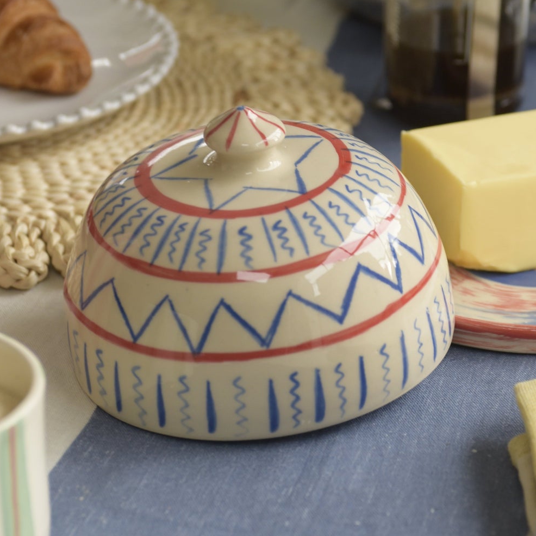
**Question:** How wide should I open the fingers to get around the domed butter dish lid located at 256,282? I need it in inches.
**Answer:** roughly 4.9 inches

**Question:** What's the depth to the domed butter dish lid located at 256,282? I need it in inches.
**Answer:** roughly 19.5 inches

